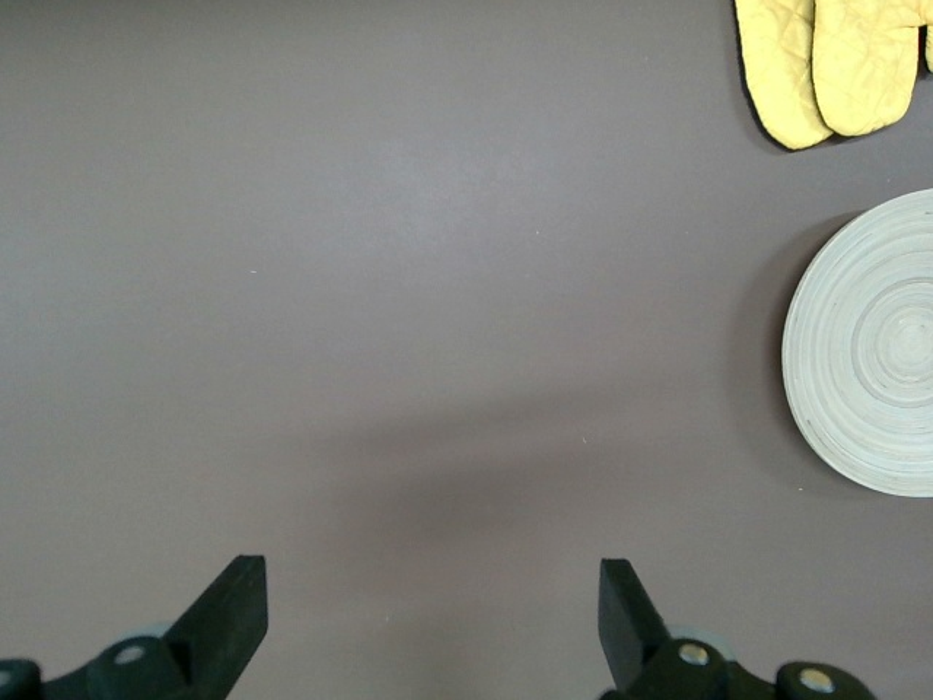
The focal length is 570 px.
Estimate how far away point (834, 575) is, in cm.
59.9
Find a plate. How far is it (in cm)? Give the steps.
Location: (856, 353)
Edges: (857, 218), (857, 480)
Span in the image = 480 − 218 = 262 px
Actual span ≈ 26.1 cm
Depth = focal length × actual span / span in the image = 570 × 26.1 / 262 = 56.8 cm
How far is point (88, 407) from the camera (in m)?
0.564
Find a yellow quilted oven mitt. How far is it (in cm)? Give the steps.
Location: (776, 28)
Edges: (745, 77), (809, 69)
Span in the image = √((809 − 745)² + (77 − 69)²) = 64 px
Actual span ≈ 5.7 cm
Depth = focal length × actual span / span in the image = 570 × 5.7 / 64 = 50.8 cm
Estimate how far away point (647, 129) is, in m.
0.537
